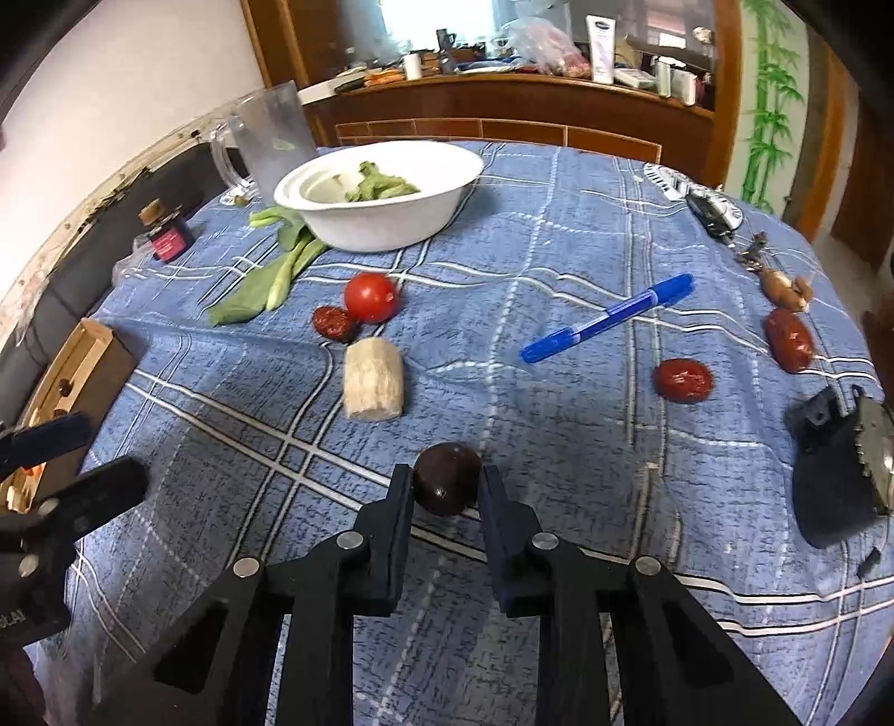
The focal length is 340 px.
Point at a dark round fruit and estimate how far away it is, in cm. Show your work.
Pixel: (447, 485)
Edges: (447, 442), (447, 516)
Span in pixels = 516 - 442 = 74 px
Physical span ≈ 2.7 cm
Distance from the camera = focal length × physical span / span in pixels = 340 × 2.7 / 74 = 12.4 cm
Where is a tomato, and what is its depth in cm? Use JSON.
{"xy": [370, 297], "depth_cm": 17.5}
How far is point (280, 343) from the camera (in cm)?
18.7
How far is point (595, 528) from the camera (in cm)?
11.1
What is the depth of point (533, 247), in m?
0.210
